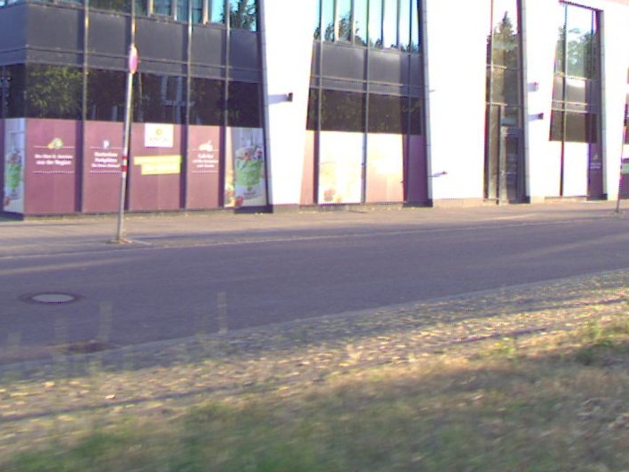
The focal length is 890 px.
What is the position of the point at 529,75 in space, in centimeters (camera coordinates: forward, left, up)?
(3032, -706, 517)

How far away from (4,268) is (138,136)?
8319 millimetres

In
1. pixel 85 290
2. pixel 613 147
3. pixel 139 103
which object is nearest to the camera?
pixel 85 290

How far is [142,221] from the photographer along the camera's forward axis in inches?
697

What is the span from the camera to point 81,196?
18.1m

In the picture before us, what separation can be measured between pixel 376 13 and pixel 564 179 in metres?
11.1

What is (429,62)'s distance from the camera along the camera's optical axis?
86.4 ft

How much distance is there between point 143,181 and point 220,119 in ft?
8.52

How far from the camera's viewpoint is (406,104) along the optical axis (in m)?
25.8

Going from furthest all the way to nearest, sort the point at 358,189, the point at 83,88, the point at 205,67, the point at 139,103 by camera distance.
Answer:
the point at 358,189 → the point at 205,67 → the point at 139,103 → the point at 83,88

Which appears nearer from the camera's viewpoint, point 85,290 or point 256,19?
point 85,290

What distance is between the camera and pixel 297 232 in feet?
56.1

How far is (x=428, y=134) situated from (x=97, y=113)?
1154 cm

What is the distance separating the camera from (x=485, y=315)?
9.45 meters

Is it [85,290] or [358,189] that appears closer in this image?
[85,290]

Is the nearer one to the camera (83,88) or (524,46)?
(83,88)

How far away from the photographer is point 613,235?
64.2ft

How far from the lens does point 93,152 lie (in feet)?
59.8

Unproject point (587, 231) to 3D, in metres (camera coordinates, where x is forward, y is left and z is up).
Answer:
(20.53, -5.92, 0.15)

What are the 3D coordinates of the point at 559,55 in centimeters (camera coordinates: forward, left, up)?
(3138, -831, 598)

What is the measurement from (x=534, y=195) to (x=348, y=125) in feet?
31.2

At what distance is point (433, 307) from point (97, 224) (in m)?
8.60

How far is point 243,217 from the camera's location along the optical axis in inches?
768
